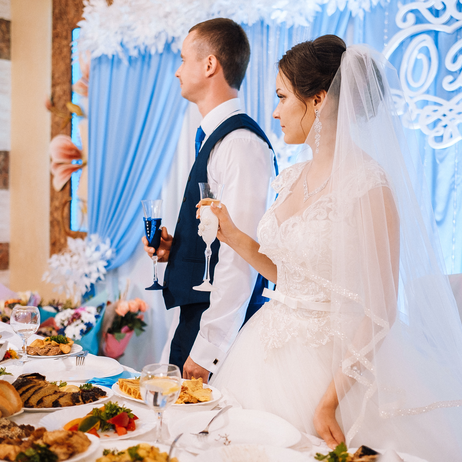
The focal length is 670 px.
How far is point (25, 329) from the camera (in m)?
1.976
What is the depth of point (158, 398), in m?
1.388
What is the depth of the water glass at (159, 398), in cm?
143.0
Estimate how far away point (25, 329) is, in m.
1.976
